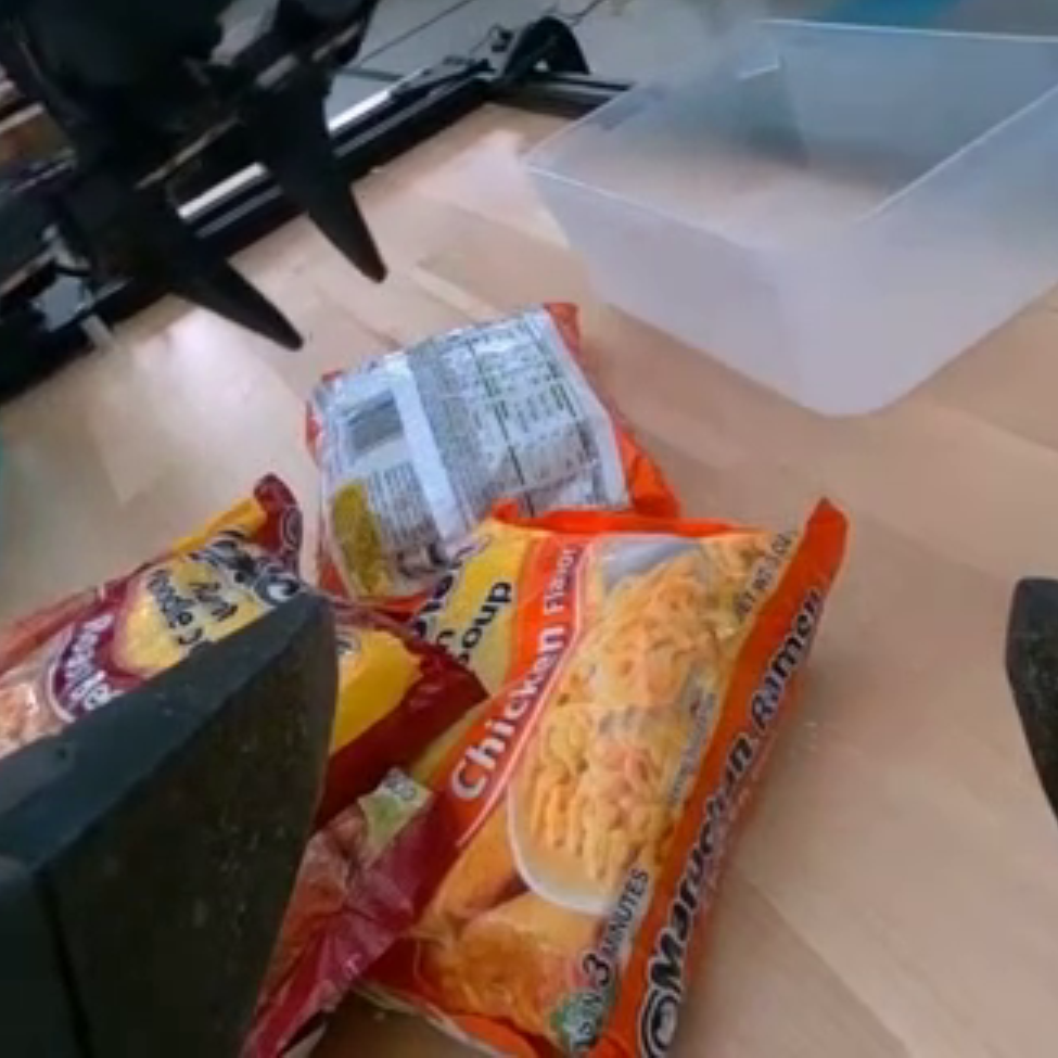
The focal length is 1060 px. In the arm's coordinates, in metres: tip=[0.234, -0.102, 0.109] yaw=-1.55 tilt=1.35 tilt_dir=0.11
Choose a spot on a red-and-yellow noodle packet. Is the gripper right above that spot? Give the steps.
Red-and-yellow noodle packet: at (43, 668)
Spot straight below the gripper: below the image
Offset right in the image ≈ -0.173 m
Offset up in the image ≈ 0.111 m
Image right, in the arm's axes = (cos(yaw), sin(yaw)) = (cos(-1.55), sin(-1.55)) = (0.021, -1.000)
Image up, in the arm's axes = (-sin(yaw), cos(yaw)) = (1.000, 0.021)
Move = offset right × image right + offset up × image up = -0.173 × (0.021, -1.000) + 0.111 × (1.000, 0.021) = (0.107, 0.175) m
Target = tip + move = (0.234, -0.102) + (0.107, 0.175) = (0.341, 0.073) m
Distance to move = √(0.107² + 0.175²) = 0.205 m
Lined up (within 0.02 m)? 0.205 ≥ 0.02, so no
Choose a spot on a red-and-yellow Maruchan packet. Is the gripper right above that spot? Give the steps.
Red-and-yellow Maruchan packet: at (463, 424)
Spot straight below the gripper: below the image
Offset right in the image ≈ -0.076 m
Offset up in the image ≈ 0.208 m
Image right, in the arm's axes = (cos(yaw), sin(yaw)) = (cos(-1.55), sin(-1.55)) = (0.021, -1.000)
Image up, in the arm's axes = (-sin(yaw), cos(yaw)) = (1.000, 0.021)
Move = offset right × image right + offset up × image up = -0.076 × (0.021, -1.000) + 0.208 × (1.000, 0.021) = (0.206, 0.080) m
Target = tip + move = (0.234, -0.102) + (0.206, 0.080) = (0.440, -0.022) m
Distance to move = √(0.206² + 0.080²) = 0.221 m
Lined up (within 0.02 m)? 0.221 ≥ 0.02, so no
